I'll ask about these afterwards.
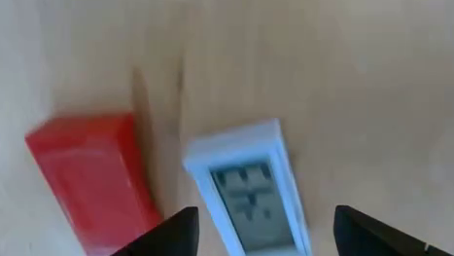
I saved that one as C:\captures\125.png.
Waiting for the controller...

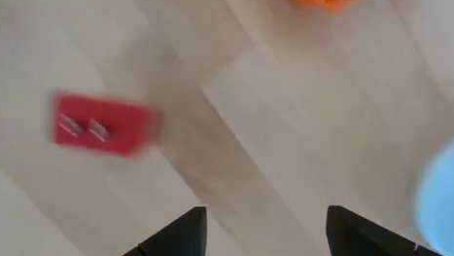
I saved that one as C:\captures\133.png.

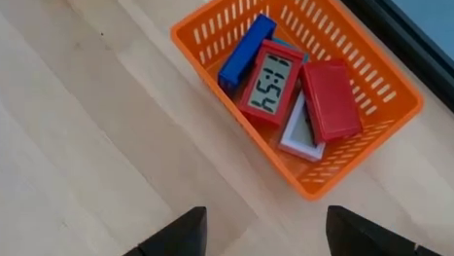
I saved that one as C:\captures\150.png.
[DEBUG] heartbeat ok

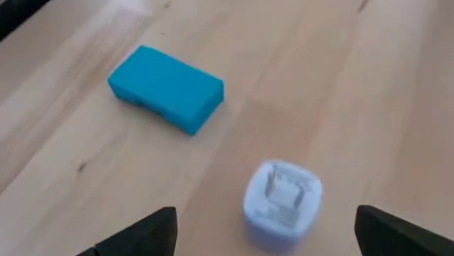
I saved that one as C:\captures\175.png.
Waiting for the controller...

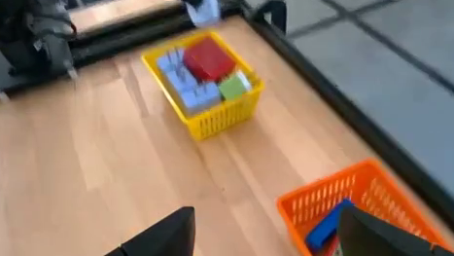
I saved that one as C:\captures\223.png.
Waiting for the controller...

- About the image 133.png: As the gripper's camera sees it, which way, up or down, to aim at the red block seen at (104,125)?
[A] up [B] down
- [A]
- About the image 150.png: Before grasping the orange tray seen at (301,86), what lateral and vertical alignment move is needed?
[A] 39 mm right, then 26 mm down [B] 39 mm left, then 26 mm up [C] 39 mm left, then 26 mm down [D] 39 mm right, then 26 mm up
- [D]
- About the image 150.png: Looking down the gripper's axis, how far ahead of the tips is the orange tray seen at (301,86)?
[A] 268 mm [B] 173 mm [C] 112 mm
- [B]
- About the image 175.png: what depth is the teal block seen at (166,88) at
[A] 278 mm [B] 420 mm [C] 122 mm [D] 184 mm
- [D]
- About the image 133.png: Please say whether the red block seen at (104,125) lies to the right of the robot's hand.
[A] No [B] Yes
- [A]
